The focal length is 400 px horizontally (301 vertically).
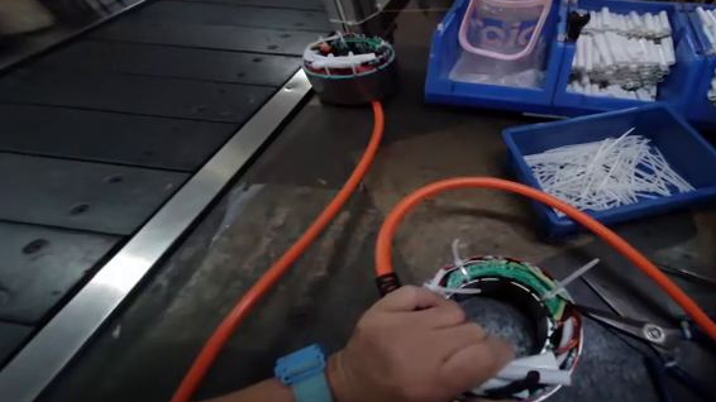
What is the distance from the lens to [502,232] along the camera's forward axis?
0.378 m

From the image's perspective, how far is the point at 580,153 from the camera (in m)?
0.386

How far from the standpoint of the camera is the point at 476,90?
1.455 ft

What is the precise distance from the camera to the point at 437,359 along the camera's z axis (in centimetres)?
23.2

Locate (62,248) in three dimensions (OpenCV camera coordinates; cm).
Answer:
(-26.6, 5.2, 49.2)

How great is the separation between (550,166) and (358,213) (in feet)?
0.702

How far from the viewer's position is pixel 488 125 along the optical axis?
0.472 metres

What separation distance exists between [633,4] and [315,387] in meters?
0.656

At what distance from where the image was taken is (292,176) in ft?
1.579

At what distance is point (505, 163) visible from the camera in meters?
0.416

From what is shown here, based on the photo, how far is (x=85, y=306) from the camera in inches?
17.41

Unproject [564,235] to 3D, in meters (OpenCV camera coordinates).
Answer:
(0.196, 0.048, 0.356)

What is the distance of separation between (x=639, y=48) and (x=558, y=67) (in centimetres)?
12.3

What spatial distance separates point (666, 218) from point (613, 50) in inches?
10.85

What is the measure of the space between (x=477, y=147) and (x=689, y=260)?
265 mm

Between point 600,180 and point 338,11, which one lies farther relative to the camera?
point 338,11

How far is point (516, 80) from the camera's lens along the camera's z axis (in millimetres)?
461

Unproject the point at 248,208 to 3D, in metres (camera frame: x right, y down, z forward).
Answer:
(-0.105, 0.007, 0.467)

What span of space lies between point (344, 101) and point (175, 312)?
1.132 feet
